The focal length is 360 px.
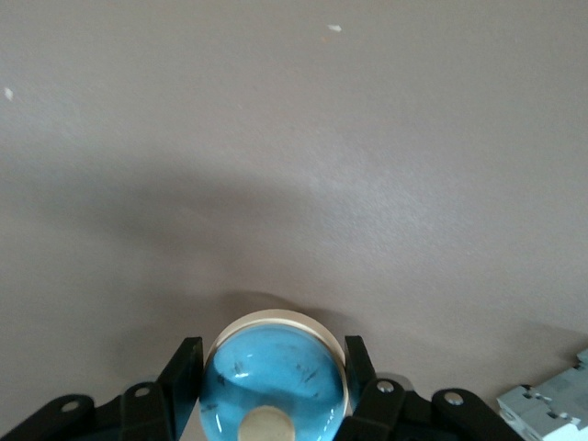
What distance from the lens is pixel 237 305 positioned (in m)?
0.19

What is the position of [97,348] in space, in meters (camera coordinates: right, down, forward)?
(-0.103, 0.066, 0.184)

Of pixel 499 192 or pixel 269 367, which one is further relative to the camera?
pixel 499 192

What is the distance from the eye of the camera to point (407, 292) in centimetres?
19.1

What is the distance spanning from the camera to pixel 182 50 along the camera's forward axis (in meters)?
0.18

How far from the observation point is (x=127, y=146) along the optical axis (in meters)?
0.18

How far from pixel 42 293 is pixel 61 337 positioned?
2.5 centimetres

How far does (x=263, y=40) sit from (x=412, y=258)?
13.8 cm

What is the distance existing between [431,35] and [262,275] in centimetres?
15.4

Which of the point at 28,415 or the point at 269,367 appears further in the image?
the point at 28,415

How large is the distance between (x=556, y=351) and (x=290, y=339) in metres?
0.16

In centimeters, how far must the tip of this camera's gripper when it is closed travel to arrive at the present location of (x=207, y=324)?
4.3

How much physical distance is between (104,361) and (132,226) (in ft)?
0.24

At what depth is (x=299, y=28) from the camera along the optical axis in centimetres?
18.1

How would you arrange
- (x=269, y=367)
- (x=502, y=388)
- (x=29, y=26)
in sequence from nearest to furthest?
(x=269, y=367), (x=29, y=26), (x=502, y=388)

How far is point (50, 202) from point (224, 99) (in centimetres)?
10.3

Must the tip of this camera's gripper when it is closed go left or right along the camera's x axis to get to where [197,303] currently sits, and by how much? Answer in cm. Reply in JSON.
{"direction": "left", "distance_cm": 4.0}

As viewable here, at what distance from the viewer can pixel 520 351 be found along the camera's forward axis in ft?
0.64

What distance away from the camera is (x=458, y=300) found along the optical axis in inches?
7.60

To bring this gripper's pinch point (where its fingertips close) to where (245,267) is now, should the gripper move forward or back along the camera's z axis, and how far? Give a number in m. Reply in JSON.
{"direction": "forward", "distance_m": 0.022}

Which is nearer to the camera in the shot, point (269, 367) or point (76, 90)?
point (269, 367)

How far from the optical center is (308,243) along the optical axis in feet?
0.61

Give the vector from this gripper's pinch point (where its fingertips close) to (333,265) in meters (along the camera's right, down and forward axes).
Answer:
(0.031, -0.037, 0.024)

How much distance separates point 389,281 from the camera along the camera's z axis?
19.0 centimetres

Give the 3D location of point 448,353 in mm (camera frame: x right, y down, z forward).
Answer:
(84, 72, 194)

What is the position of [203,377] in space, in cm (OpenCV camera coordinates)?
(-3.8, 6.3, 14.4)

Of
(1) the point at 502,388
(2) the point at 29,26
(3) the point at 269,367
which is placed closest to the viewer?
(3) the point at 269,367
